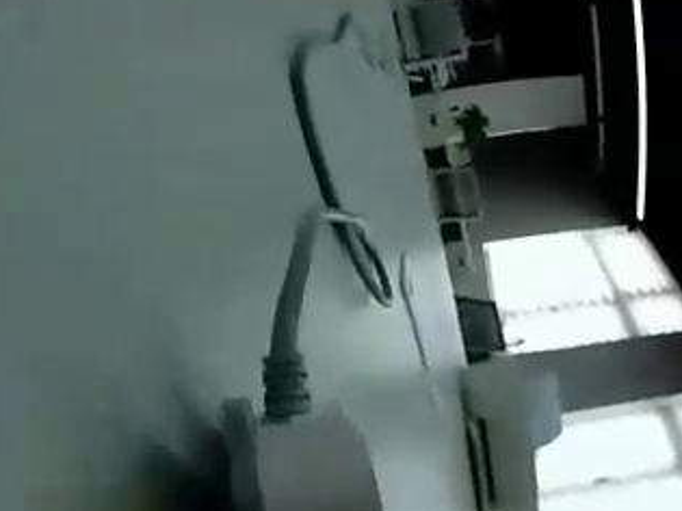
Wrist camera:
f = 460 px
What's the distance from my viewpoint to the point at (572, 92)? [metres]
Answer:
Approximately 4.818 m.
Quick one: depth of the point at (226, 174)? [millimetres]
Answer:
Its depth is about 155 mm.
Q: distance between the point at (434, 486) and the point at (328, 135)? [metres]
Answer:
They're about 0.366 m apart.
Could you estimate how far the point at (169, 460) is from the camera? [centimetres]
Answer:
9.5 cm or so.
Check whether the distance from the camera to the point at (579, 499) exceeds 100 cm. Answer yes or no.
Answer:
Yes
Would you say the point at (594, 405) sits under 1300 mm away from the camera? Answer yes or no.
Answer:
No
